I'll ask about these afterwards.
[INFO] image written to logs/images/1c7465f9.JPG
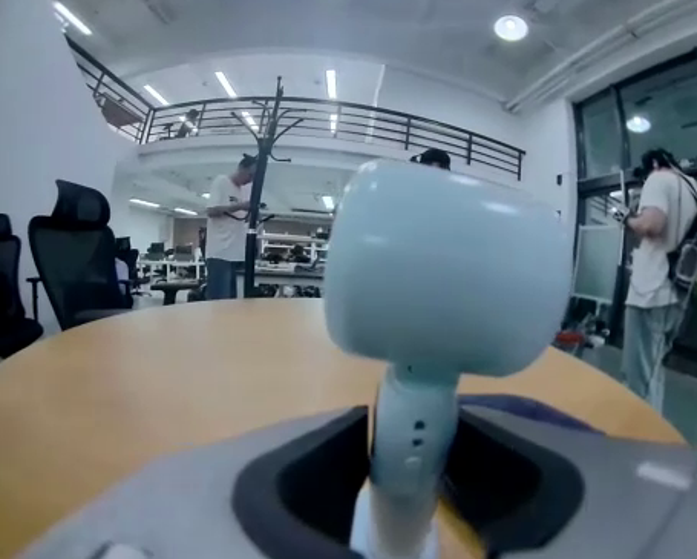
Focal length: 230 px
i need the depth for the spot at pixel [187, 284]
5.18 m
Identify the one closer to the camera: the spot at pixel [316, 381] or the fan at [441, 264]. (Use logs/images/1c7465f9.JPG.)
The fan at [441, 264]
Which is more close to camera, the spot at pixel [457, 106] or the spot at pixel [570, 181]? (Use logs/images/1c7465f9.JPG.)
The spot at pixel [570, 181]
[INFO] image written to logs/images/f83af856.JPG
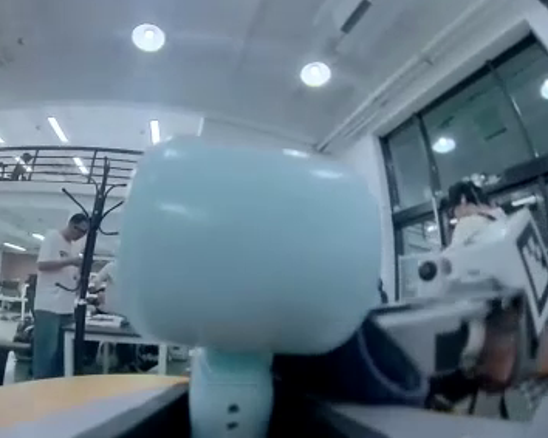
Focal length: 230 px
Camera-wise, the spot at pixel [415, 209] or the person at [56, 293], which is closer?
The person at [56, 293]
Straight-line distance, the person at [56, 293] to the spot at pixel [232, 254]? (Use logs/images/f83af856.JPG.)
2.04 m
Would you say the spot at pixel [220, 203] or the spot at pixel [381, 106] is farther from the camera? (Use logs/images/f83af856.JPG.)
The spot at pixel [381, 106]
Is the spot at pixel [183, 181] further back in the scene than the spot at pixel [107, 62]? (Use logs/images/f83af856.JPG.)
No
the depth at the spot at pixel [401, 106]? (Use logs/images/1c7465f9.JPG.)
3.39 m
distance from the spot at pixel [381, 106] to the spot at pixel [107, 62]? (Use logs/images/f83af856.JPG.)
4.72 m
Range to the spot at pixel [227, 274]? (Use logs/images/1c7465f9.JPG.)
1.77 m
